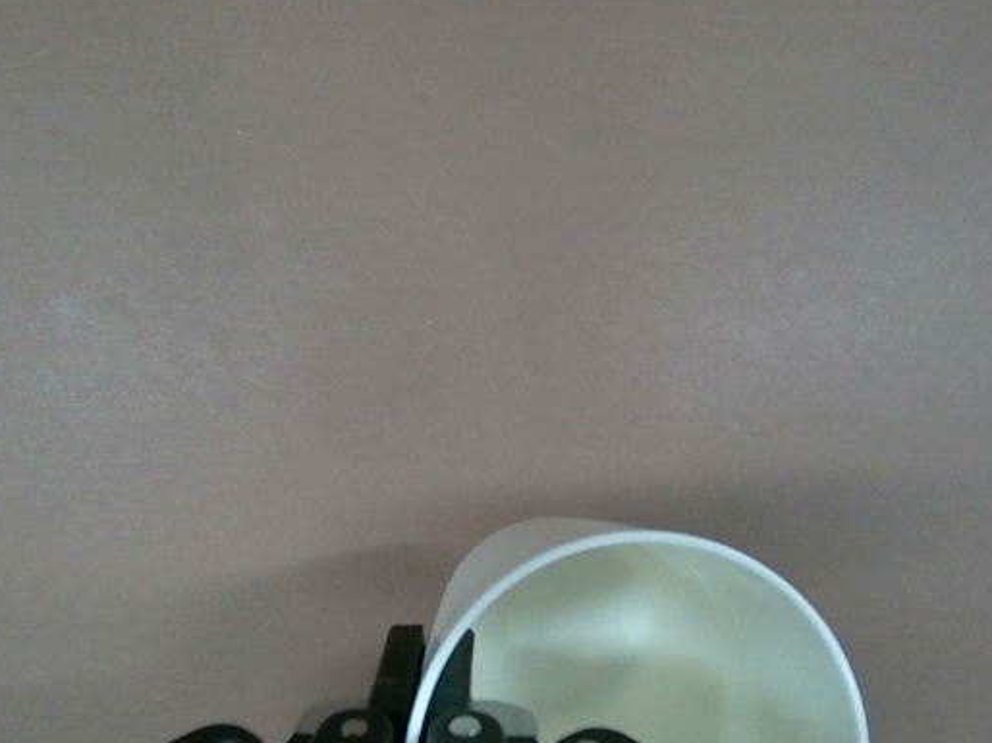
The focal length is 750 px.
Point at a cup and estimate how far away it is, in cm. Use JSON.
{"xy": [647, 633], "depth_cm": 18.9}
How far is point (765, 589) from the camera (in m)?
0.13
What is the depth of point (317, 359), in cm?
24.9
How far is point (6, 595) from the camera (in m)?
0.23
